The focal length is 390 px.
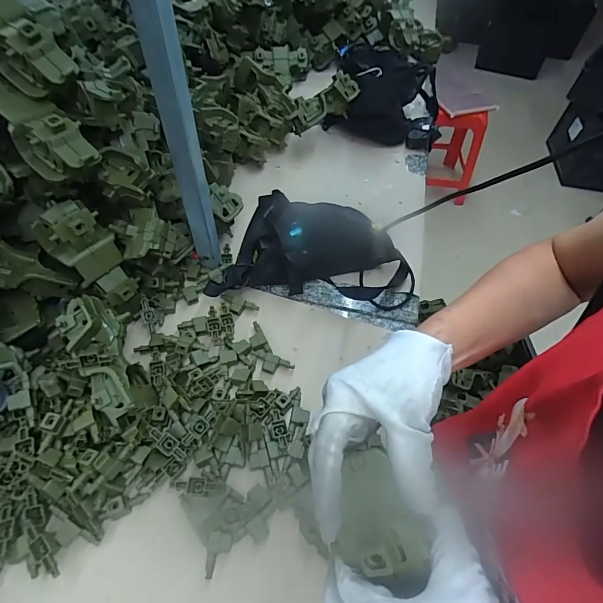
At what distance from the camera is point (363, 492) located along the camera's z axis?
0.245m

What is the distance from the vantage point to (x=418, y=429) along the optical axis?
0.802 ft

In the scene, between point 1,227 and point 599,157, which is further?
point 599,157

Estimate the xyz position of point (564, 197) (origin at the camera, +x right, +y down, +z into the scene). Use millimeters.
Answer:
(1274, -503, 1894)

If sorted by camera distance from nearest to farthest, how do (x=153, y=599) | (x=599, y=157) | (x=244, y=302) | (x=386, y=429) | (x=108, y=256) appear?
(x=386, y=429) < (x=153, y=599) < (x=108, y=256) < (x=244, y=302) < (x=599, y=157)

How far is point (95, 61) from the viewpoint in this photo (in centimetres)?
76.0

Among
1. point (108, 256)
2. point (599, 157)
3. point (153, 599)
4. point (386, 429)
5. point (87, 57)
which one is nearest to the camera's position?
point (386, 429)

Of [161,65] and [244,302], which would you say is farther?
[244,302]

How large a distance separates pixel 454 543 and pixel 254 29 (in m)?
1.219

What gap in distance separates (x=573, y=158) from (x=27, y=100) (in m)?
2.201

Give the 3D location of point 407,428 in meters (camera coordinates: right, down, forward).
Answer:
(0.066, 0.079, 0.244)

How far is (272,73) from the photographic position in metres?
0.946

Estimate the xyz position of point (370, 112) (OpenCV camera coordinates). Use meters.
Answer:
(0.161, -0.445, 0.920)

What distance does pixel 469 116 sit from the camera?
1568mm

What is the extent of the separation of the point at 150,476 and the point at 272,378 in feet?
0.650

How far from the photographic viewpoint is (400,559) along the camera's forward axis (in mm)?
233

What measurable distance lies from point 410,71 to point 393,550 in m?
1.029

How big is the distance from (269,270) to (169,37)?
338mm

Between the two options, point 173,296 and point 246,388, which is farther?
point 173,296

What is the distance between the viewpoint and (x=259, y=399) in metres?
0.539

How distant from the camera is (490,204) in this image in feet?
6.254

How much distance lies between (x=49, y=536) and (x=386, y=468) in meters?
0.414

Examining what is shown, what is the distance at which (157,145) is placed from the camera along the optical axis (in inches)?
28.50
